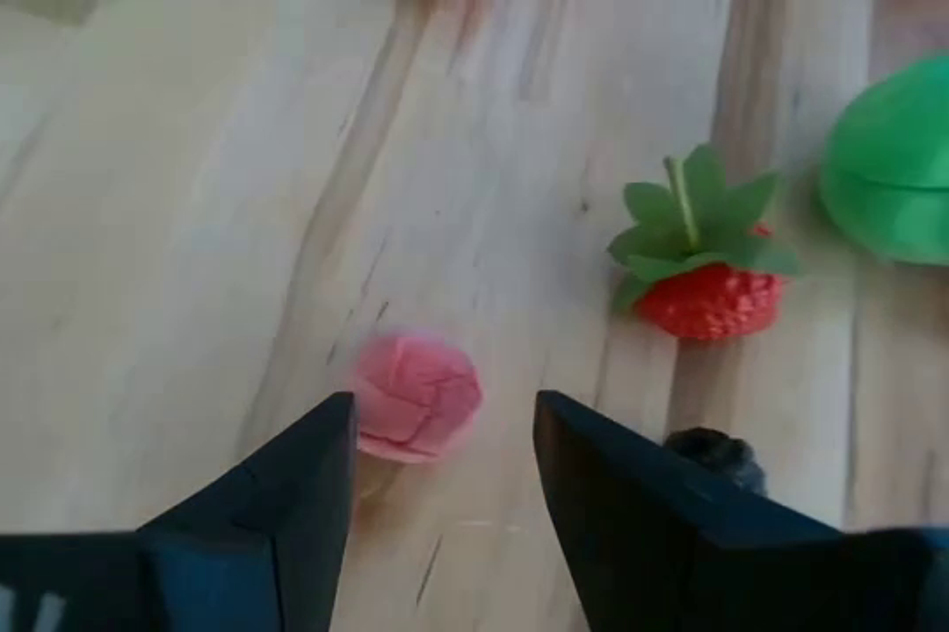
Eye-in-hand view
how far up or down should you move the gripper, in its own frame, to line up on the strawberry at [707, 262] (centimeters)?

up 2.4

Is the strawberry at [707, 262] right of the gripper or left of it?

right

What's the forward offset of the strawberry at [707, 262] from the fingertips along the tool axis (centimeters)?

2.5

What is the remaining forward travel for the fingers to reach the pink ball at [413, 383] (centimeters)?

1.0

